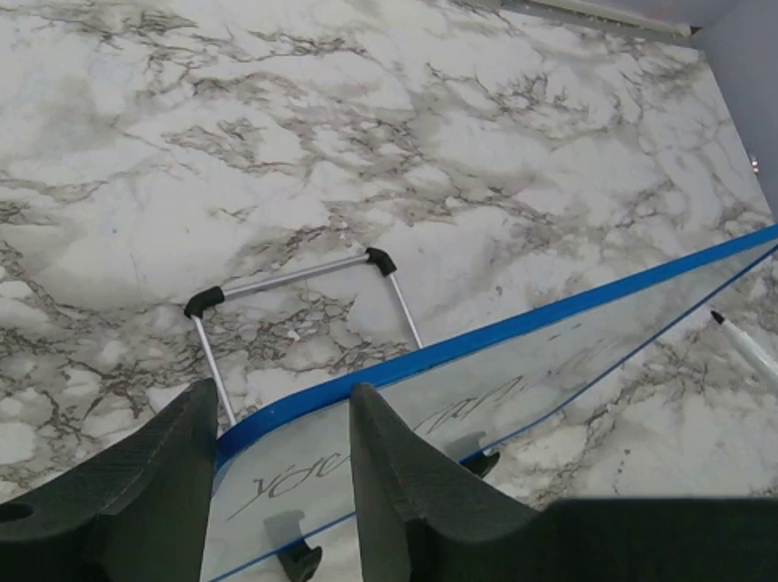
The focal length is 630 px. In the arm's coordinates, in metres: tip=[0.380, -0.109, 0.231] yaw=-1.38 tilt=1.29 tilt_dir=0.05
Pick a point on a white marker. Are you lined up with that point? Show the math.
White marker: at (777, 378)
Spot straight below the gripper: (274, 401)
Error right in the picture ≈ 0.243 m
Error up in the picture ≈ 0.039 m
Picture right, in the arm's axes = (cos(yaw), sin(yaw)) = (cos(-1.38), sin(-1.38)) = (0.190, -0.982)
Picture up, in the arm's axes = (-sin(yaw), cos(yaw)) = (0.982, 0.190)
Move = error right · picture right + error up · picture up = 0.243 · (0.190, -0.982) + 0.039 · (0.982, 0.190) = (0.084, -0.231) m
Target = tip + move = (0.380, -0.109) + (0.084, -0.231) = (0.464, -0.340) m
Length of the move = √(0.084² + (-0.231)²) = 0.246 m
Lined up (within 0.02 m)? 0.246 ≥ 0.02, so no
